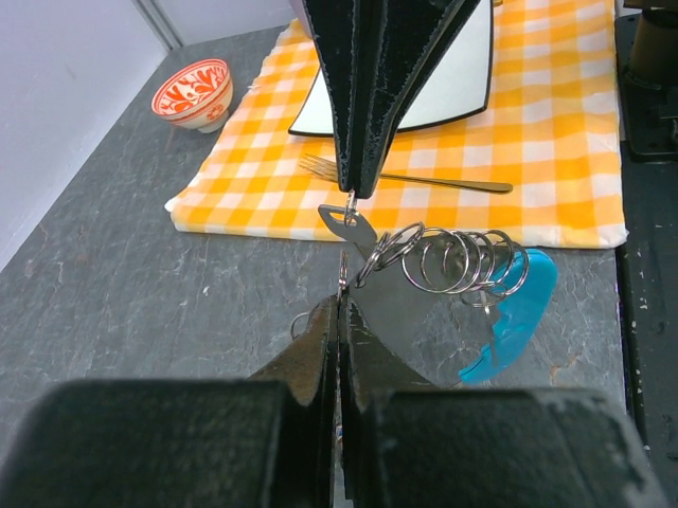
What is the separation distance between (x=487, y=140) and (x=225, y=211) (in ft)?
0.912

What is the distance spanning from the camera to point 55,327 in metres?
0.451

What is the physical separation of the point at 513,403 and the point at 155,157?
63.6 centimetres

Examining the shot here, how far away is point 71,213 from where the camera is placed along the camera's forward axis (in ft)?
1.877

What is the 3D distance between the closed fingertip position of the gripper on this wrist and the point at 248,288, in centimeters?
26.1

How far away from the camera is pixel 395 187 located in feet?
1.305

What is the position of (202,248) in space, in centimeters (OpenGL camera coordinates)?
(-15.3, 0.8, -44.5)

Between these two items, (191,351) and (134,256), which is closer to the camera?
(191,351)

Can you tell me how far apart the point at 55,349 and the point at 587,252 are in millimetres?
511

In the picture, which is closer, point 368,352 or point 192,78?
point 368,352

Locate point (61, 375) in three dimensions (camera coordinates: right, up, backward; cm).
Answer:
(-28.2, -11.9, -40.9)

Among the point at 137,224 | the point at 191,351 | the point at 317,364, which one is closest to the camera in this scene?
the point at 317,364

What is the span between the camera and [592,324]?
0.280 meters

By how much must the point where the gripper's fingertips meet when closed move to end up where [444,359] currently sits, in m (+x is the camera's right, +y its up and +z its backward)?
(0.073, -0.056, -0.149)

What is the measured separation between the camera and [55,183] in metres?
0.627

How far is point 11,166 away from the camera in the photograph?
581 mm

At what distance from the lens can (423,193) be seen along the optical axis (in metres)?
0.382

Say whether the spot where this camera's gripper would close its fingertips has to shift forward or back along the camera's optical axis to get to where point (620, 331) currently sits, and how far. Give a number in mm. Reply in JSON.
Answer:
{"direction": "forward", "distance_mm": 122}

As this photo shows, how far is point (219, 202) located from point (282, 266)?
12.5cm

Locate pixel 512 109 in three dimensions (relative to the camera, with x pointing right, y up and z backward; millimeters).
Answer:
(163, 143, -403)

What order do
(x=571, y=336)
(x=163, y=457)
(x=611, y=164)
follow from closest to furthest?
1. (x=163, y=457)
2. (x=571, y=336)
3. (x=611, y=164)

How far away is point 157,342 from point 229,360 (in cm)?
8.7

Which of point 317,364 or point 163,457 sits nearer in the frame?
point 163,457

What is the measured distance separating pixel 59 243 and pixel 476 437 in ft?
2.092

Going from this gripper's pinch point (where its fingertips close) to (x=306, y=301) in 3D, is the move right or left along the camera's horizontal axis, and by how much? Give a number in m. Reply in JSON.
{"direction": "left", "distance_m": 0.032}

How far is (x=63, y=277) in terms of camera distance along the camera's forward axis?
19.52 inches

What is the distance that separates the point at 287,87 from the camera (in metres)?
0.558
